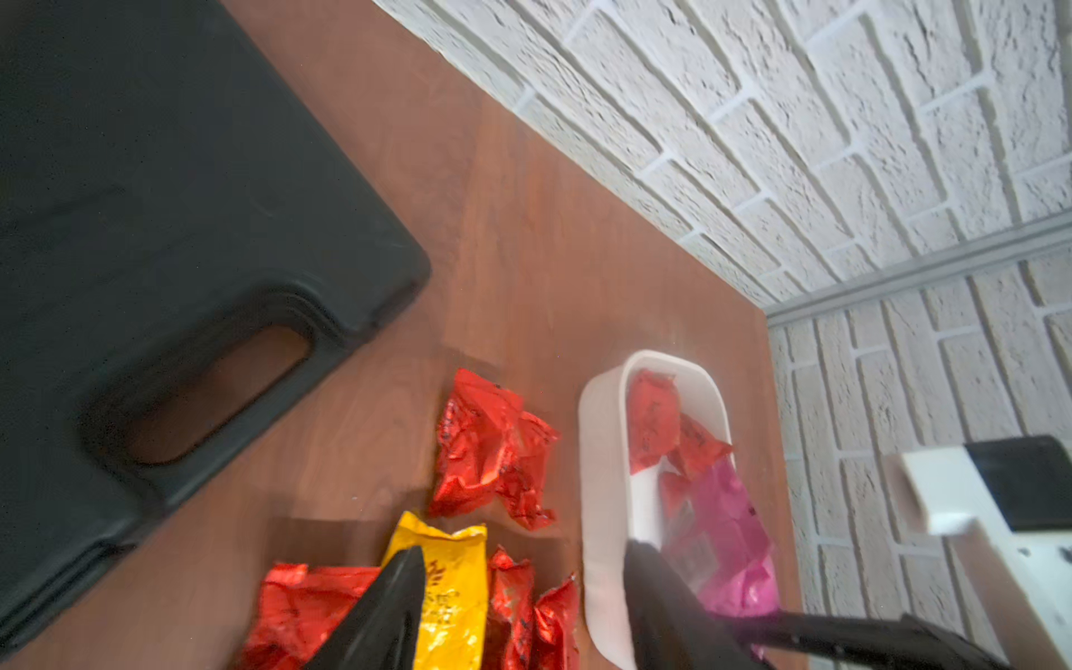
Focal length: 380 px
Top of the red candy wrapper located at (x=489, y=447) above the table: 3.9 centimeters
